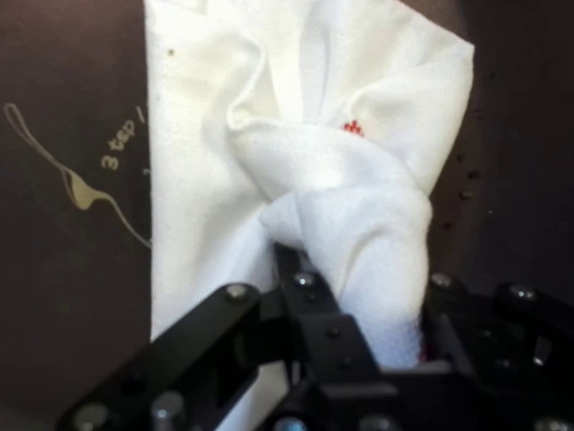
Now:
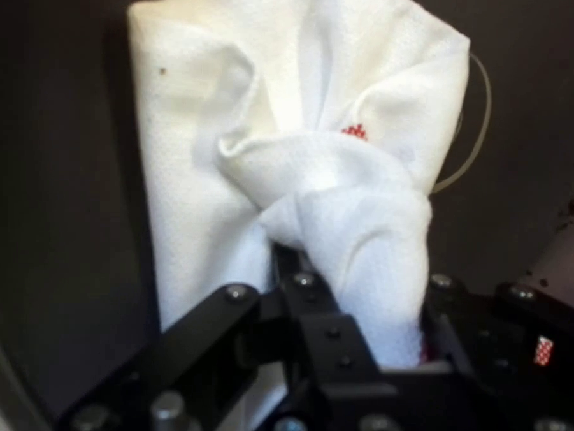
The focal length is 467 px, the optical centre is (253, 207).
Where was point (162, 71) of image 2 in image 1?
moved
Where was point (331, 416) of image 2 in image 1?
on the gripper
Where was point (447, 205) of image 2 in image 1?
hidden
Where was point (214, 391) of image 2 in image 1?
on the gripper
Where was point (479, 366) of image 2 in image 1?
on the gripper
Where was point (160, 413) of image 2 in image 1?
on the gripper
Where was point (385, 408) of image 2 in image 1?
on the gripper
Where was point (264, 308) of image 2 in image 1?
on the gripper
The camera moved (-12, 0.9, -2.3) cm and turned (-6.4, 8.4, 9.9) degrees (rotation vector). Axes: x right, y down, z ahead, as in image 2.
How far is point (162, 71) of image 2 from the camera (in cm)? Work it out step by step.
Match in image 1: it moved, so can't triangulate
Depth by eye ≈ 13.5 cm
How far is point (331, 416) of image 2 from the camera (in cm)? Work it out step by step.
Match in image 1: it moves with the camera, so can't triangulate
Depth by eye ≈ 7.7 cm
